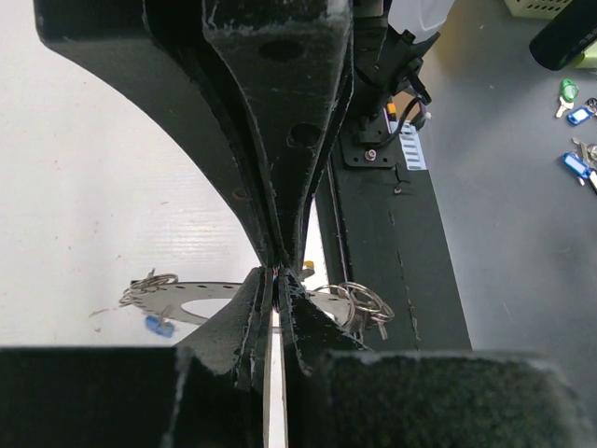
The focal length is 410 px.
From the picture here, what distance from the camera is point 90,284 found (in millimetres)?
379

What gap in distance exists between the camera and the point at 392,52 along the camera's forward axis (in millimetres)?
432

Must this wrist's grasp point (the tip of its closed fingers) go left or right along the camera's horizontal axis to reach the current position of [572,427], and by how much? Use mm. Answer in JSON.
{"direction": "right", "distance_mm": 29}

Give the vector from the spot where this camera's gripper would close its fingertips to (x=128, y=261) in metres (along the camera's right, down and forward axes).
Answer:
(-0.162, 0.018, 0.246)

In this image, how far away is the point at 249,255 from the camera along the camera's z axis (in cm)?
43.0

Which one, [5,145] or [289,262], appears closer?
[289,262]

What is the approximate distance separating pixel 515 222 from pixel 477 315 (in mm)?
149

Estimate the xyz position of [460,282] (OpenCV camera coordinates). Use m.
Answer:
(0.192, 0.069, 0.489)

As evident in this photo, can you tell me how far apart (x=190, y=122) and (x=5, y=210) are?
0.388 meters

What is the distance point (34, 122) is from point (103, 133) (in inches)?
2.81

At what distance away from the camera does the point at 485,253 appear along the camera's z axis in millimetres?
514

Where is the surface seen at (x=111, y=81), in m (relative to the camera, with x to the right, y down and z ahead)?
(-0.039, -0.030, 0.082)

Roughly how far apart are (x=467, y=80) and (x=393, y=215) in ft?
0.905

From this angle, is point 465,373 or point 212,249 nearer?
point 465,373

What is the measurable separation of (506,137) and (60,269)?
596 mm

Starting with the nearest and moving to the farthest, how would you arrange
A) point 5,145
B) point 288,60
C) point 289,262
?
1. point 288,60
2. point 289,262
3. point 5,145

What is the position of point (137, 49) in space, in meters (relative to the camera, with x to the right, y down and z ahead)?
(-0.028, -0.031, 0.070)

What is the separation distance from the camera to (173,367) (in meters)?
0.032

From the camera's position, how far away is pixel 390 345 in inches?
17.22

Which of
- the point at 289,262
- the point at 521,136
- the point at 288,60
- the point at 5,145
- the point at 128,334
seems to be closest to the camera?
the point at 288,60

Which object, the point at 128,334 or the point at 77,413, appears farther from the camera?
the point at 128,334

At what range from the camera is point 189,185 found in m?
0.441

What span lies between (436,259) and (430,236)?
1.15 inches

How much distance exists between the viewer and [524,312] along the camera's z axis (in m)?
0.498

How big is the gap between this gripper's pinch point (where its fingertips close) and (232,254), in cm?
28.4

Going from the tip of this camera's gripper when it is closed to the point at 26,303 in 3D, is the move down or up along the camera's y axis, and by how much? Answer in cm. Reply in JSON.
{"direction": "down", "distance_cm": 5.4}

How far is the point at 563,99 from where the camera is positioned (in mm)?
656
